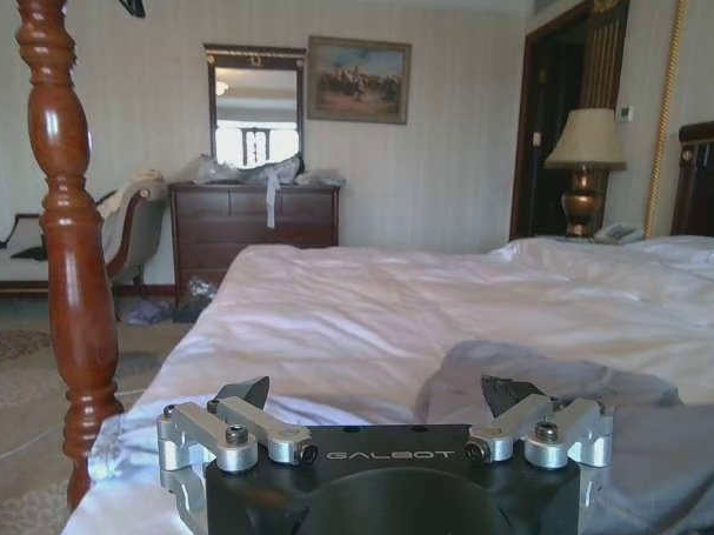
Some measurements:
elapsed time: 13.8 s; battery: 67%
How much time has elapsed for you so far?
13.8 s have elapsed so far.
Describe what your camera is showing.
Beyond the gripper is a bed with rumpled white bedding and a grey cloth on it, with a turned wooden post on the left, and a dresser, mirror, framed painting and lamp in the background.
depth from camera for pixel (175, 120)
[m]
3.54 m
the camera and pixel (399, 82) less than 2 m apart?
no
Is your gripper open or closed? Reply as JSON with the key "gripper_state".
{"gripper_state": "open"}
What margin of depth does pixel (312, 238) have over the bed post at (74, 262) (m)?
2.64 m
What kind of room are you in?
A bedroom
